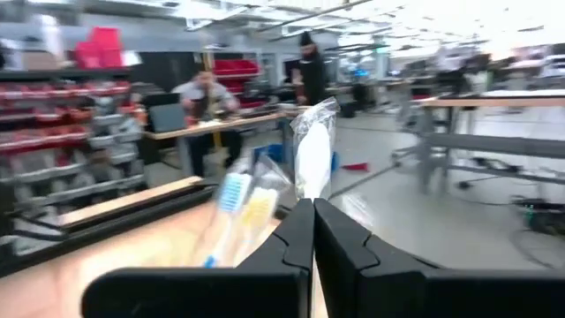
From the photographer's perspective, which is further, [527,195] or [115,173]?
[527,195]

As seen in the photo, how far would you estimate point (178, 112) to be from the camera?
81.72 inches

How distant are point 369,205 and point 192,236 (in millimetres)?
2132

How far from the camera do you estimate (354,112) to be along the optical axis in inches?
210.19

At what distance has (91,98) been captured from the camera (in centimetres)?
178.2

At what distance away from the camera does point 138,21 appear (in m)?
4.269

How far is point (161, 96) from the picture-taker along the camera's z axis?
78.43 inches

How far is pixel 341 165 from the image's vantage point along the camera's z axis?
3448 millimetres

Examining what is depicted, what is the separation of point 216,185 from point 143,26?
15.408 feet

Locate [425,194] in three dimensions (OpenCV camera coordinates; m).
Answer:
(1.249, 0.304, 2.517)

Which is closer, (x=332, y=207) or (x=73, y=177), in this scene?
(x=332, y=207)

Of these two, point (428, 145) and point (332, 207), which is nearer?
point (332, 207)

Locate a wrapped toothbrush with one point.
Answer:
(314, 145)

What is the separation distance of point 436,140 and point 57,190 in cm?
277.6

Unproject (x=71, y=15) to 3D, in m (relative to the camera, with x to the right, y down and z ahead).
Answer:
(-2.892, -1.967, 3.836)

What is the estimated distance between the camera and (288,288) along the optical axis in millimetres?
35

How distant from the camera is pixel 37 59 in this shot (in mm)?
1650

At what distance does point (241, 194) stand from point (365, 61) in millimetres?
5426
